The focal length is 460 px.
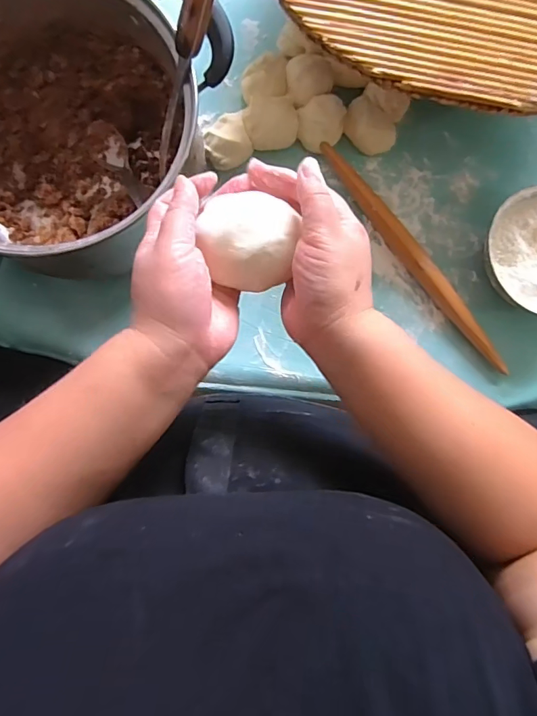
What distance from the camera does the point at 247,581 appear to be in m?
0.20

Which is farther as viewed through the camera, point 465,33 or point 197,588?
point 465,33

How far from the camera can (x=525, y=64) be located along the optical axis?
1.317 ft

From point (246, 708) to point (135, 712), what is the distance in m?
0.04

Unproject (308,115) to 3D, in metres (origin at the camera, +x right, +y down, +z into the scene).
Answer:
(0.045, -0.269, 0.493)

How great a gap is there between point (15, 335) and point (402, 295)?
0.43 meters

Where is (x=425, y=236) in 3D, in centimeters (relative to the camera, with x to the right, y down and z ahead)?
(18.7, -14.5, 52.6)

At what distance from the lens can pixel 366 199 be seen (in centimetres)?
50.3

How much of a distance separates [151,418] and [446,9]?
0.45 meters

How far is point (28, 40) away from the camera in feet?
1.49

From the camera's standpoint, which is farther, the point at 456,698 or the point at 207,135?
the point at 207,135

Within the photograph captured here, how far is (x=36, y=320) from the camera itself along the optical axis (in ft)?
1.67

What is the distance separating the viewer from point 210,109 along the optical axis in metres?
0.53

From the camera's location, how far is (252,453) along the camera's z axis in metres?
0.33

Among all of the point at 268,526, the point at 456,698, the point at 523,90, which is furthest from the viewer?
the point at 523,90

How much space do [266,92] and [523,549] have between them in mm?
502

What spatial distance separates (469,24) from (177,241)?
0.37 m

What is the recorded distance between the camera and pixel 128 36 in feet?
1.40

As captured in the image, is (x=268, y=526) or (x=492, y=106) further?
(x=492, y=106)

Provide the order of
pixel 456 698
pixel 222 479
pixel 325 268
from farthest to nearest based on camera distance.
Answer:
pixel 222 479, pixel 325 268, pixel 456 698

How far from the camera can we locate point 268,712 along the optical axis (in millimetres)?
166

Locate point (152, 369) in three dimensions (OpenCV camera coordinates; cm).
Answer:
(-6.6, 0.6, 27.0)

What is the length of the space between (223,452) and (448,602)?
177 mm
